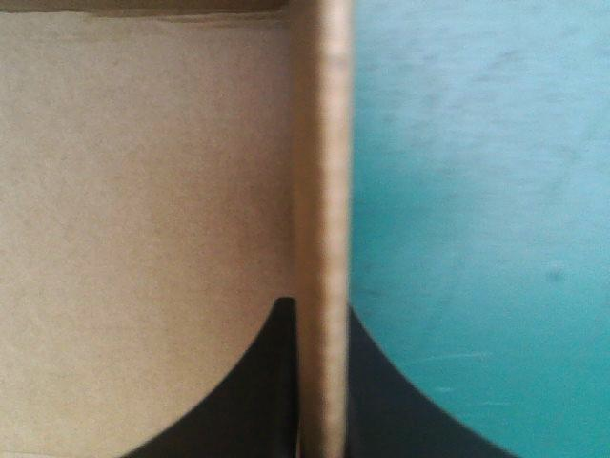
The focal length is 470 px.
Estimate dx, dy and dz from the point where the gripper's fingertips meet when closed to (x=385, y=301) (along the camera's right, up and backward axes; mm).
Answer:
(27, -1, -44)

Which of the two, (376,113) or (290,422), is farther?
(376,113)

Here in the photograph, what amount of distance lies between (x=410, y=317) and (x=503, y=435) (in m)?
0.060

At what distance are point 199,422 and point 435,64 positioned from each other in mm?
117

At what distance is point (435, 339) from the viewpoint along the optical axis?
0.171 meters

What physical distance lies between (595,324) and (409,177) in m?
0.086

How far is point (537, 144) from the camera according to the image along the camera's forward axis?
0.147 meters

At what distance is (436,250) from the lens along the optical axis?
0.160 meters

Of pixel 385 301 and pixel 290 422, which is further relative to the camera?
pixel 385 301

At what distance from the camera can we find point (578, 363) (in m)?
0.170

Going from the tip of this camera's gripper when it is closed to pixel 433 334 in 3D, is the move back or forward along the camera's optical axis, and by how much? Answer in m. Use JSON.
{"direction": "forward", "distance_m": 0.048}

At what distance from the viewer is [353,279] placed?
0.162 meters

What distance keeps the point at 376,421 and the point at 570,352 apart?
0.133 m

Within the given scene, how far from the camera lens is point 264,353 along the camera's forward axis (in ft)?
0.294

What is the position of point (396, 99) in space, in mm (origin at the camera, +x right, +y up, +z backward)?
(28, 33, -145)

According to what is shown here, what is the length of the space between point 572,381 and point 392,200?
9.6 cm

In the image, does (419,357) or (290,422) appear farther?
(419,357)

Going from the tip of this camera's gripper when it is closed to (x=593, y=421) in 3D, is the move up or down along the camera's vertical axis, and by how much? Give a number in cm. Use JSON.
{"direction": "down", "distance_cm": 4.7}

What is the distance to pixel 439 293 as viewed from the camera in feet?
0.543

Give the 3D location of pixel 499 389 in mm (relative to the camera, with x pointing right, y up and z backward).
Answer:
(72, -67, -174)

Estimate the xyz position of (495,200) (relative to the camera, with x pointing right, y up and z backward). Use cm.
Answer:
(6.2, 0.2, -15.3)

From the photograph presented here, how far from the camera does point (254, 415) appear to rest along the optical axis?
0.229 feet

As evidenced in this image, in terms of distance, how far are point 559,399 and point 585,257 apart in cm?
5.5

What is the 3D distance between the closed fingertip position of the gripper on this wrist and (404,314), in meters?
0.058

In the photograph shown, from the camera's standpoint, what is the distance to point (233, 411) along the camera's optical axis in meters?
0.071
